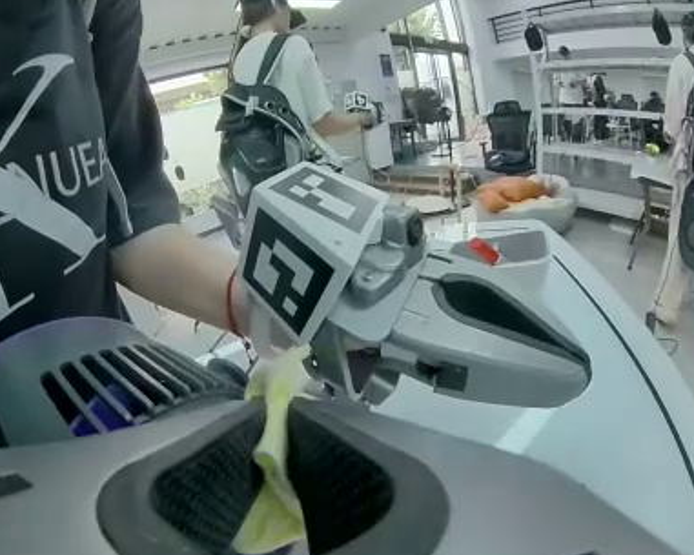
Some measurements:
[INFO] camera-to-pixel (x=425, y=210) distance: 1.96 metres.
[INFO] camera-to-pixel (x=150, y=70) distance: 2.67 metres.
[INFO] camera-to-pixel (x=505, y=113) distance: 2.87 metres.
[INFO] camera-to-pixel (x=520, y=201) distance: 2.32 metres.
